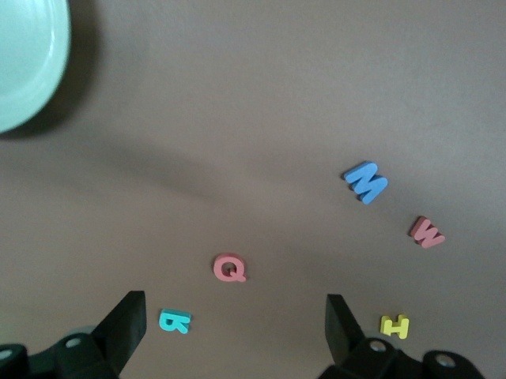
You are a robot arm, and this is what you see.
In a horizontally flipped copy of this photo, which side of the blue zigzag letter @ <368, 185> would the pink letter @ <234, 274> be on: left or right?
right

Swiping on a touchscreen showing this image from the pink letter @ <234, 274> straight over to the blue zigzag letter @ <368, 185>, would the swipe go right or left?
right

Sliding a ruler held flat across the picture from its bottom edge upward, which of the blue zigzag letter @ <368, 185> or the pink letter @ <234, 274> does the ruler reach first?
the pink letter

